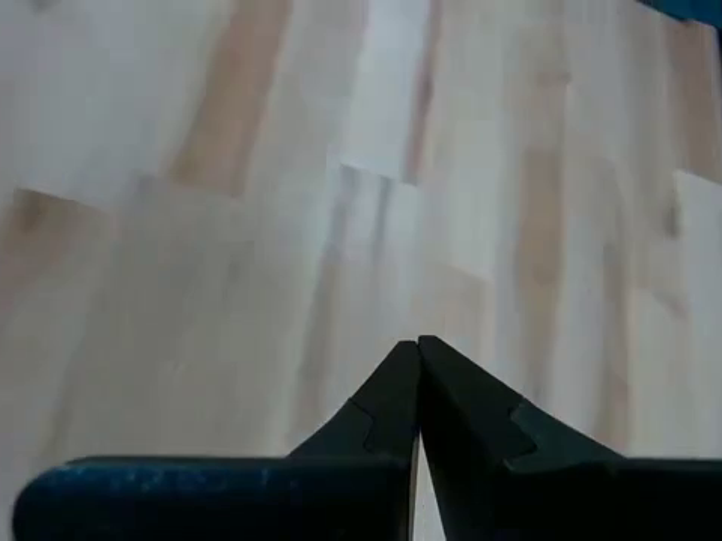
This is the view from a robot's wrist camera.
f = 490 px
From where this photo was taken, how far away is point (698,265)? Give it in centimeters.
29.2 centimeters
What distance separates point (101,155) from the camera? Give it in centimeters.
21.6 centimeters
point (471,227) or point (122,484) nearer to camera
Point (122,484)
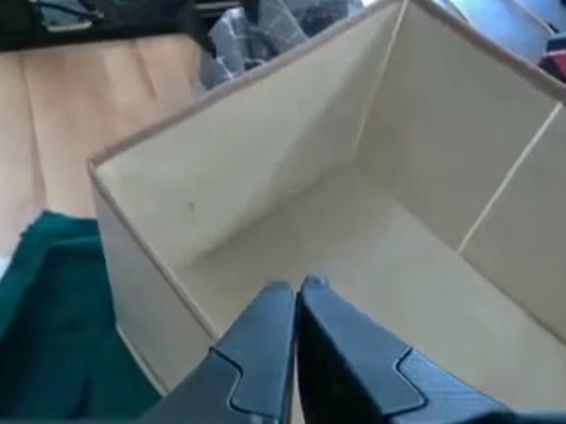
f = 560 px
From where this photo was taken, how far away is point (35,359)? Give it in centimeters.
41.8 centimeters
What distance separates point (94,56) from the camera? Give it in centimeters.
64.5 centimeters
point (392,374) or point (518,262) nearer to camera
Point (392,374)
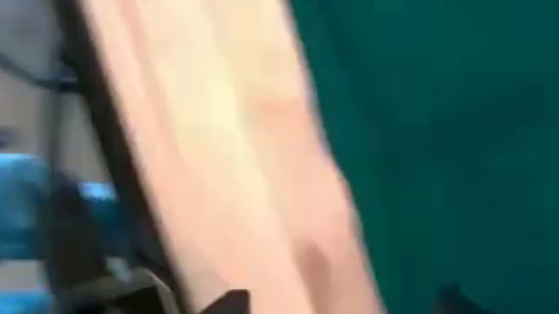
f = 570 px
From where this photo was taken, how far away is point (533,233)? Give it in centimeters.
14.2 centimeters
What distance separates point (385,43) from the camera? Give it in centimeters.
16.1 centimeters
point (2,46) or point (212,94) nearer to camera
Point (212,94)
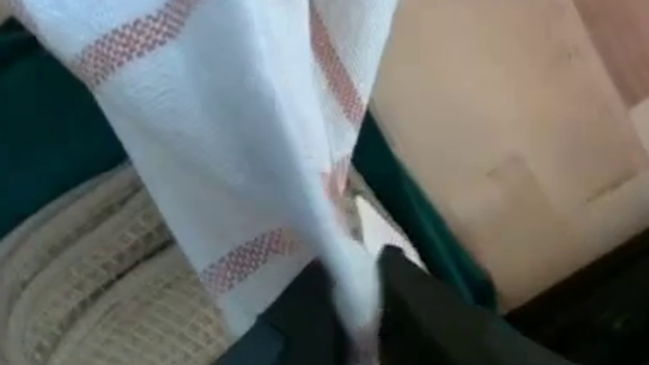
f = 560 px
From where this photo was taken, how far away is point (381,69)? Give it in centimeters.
20.1 centimeters
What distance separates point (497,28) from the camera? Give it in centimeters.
20.0 centimeters
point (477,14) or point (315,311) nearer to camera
Point (315,311)
